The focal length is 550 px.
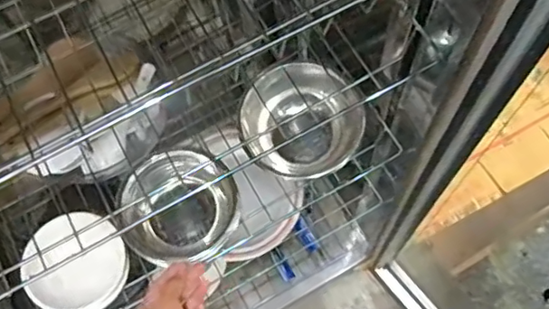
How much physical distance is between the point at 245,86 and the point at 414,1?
12.22 inches

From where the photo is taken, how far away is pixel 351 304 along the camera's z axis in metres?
1.428

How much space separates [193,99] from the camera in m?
0.784

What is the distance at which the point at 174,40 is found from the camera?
1.010m

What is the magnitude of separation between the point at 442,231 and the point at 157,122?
37.24 inches

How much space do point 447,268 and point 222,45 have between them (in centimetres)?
85.5

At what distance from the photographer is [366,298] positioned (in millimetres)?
1424

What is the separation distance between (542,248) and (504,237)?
0.098m

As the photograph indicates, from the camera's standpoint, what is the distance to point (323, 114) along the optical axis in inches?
30.93

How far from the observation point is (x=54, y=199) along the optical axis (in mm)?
1082

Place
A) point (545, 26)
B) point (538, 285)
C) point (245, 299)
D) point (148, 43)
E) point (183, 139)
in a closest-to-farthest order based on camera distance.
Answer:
point (545, 26) < point (183, 139) < point (148, 43) < point (245, 299) < point (538, 285)

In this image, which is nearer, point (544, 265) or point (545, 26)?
point (545, 26)

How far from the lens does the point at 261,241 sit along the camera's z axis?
96.9 centimetres

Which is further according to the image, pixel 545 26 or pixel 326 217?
pixel 326 217

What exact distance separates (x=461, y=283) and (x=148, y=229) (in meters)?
0.976

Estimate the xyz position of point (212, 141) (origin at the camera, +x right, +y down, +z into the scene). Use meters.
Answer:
(-0.089, -0.019, 0.800)

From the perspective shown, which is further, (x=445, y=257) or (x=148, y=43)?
(x=445, y=257)

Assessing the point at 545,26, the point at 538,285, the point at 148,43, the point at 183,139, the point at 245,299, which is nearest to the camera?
the point at 545,26

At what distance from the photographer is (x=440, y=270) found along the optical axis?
143.7 cm

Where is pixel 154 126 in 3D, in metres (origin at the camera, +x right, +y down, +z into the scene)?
(-0.170, -0.039, 0.777)

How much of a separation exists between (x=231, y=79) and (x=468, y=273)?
3.075 ft

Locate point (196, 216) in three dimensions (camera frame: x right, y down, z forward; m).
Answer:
(-0.106, 0.084, 0.755)

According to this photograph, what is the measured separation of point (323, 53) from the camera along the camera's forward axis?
75.9 cm
